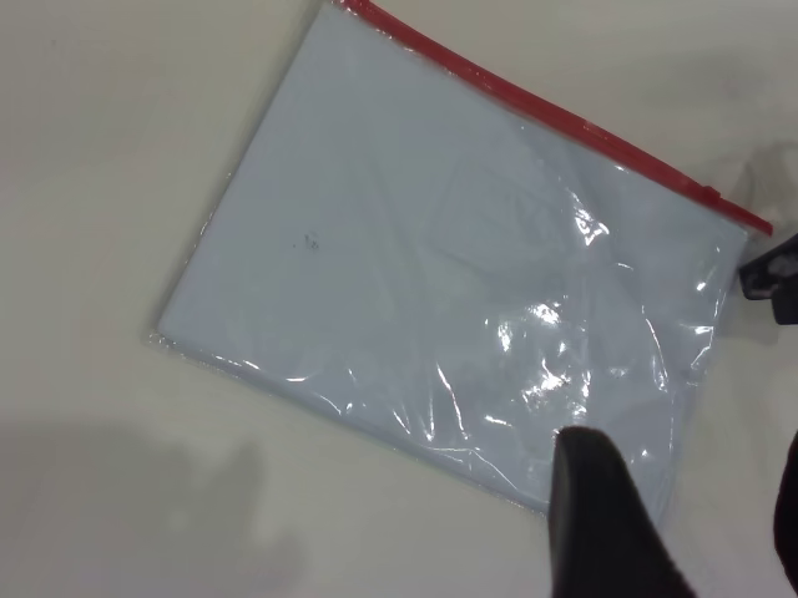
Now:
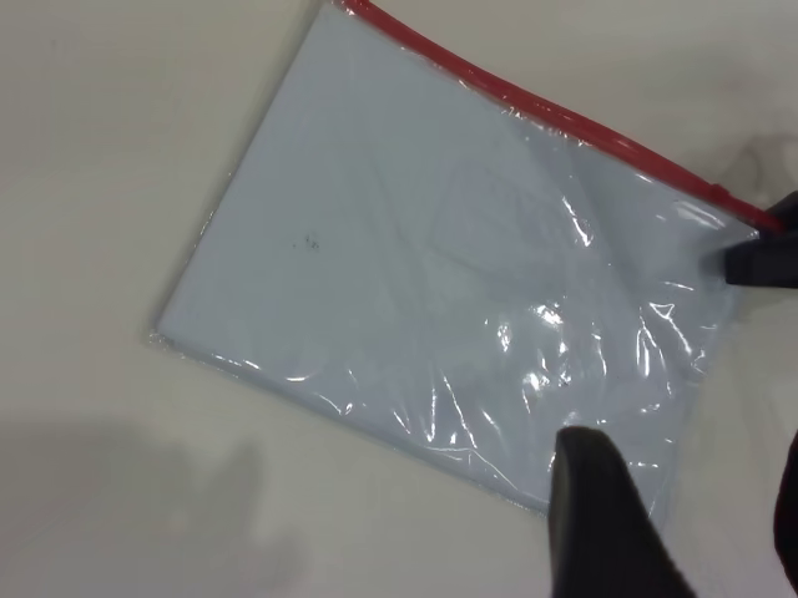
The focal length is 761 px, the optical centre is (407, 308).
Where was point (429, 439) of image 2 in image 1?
[429, 439]
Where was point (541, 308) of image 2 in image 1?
[541, 308]
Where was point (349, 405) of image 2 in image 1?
[349, 405]
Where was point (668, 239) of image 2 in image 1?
[668, 240]
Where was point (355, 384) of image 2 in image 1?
[355, 383]
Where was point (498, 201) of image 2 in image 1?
[498, 201]
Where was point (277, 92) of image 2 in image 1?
[277, 93]
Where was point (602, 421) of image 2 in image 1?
[602, 422]
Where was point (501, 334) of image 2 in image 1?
[502, 334]
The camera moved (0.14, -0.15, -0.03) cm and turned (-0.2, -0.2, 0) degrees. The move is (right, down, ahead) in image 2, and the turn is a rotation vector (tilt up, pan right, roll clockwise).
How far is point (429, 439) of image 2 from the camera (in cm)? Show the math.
Same point in image 1: (429, 439)
Lens distortion: small
Without the rotation = (429, 439) rotated by (0.2, 0.2, 0) degrees = (432, 436)
Shift in x = 432 − 429 = 3 px, too small to triangulate
Depth ≈ 42.2 cm
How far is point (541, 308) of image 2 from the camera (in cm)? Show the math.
Same point in image 1: (541, 308)
Lens distortion: small
Without the rotation = (541, 308) rotated by (0.2, 0.2, 0) degrees = (544, 305)
Shift in x = 544 − 541 = 3 px, too small to triangulate
Depth ≈ 46.1 cm
